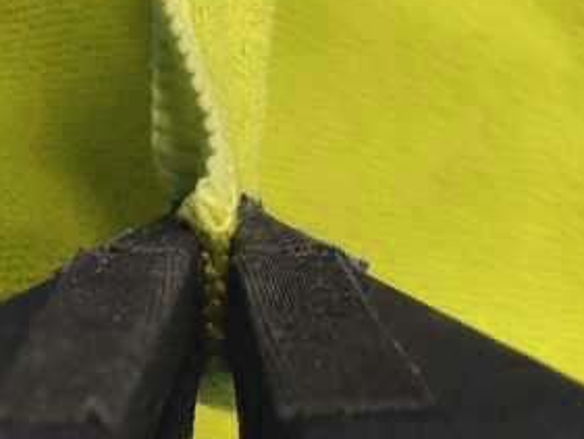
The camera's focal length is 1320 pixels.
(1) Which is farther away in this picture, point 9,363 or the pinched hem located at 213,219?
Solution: The pinched hem located at 213,219.
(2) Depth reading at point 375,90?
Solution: Around 0.193 metres.
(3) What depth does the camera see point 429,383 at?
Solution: Around 0.097 metres.
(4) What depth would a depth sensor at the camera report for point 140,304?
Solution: Around 0.107 metres.
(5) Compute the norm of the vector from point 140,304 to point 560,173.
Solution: Around 0.100 metres.
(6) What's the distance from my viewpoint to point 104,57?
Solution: Around 0.176 metres.
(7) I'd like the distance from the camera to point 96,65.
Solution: Around 0.176 metres.
